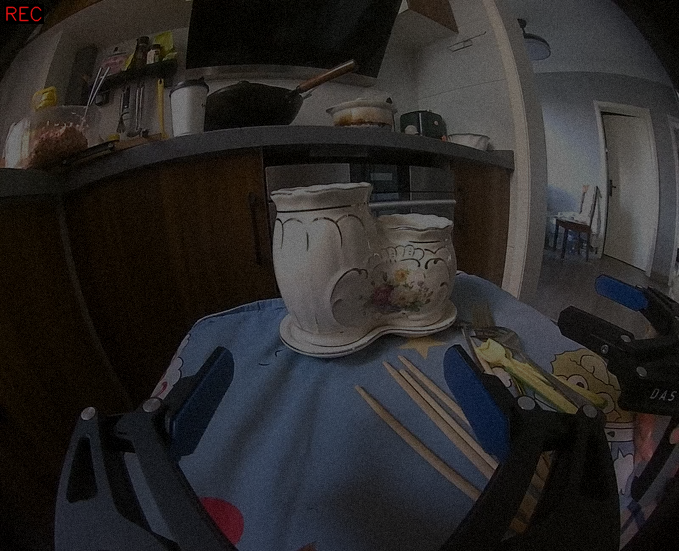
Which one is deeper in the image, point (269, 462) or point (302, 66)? Point (302, 66).
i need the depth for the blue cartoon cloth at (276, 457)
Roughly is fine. Approximately 13 centimeters.
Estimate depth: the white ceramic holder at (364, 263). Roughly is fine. Approximately 20 centimeters.
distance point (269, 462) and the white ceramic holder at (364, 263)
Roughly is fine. Approximately 16 centimeters.
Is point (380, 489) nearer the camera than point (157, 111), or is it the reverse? Point (380, 489).
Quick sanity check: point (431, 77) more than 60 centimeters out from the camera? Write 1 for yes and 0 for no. 1
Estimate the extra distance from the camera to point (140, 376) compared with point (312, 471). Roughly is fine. Approximately 35 centimeters.
